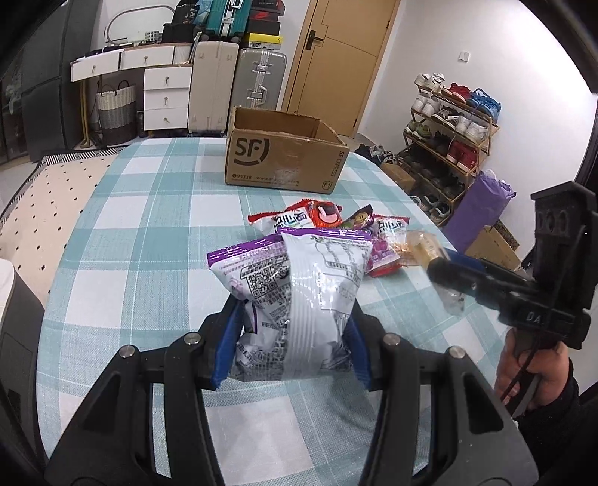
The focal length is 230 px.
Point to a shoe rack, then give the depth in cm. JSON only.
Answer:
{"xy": [449, 127], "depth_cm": 148.9}

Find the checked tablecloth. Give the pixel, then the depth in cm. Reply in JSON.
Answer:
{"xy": [150, 224], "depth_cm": 26.9}

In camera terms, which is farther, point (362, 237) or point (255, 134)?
point (255, 134)

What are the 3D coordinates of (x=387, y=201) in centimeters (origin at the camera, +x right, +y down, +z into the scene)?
(21.8, -8.2, 50.7)

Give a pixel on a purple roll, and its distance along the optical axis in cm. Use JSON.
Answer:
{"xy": [478, 209], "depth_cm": 135.6}

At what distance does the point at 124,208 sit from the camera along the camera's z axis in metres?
0.28

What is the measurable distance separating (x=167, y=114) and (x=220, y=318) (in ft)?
6.96

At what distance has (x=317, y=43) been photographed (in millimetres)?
1942

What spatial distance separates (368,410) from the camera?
0.16m

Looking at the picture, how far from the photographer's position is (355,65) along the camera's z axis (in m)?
2.29

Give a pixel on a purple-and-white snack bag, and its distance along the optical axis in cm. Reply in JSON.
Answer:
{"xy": [295, 277], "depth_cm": 9.1}

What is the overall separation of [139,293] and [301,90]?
282.0 cm

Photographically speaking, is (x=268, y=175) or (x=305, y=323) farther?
(x=268, y=175)

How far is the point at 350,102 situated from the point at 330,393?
3.26 m

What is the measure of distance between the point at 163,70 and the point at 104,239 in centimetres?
184.8

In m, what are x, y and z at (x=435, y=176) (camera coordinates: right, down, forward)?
(1.325, -0.559, 1.822)

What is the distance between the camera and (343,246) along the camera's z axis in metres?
0.11

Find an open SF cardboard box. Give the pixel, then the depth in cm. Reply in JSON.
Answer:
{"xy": [284, 157], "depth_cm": 41.2}

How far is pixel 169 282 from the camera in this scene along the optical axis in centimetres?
21.4

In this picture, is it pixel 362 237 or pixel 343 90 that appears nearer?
pixel 362 237

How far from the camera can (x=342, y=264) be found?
9.9cm

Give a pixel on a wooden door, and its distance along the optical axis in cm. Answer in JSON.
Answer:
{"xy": [336, 56], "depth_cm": 213.5}

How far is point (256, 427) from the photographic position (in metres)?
0.13
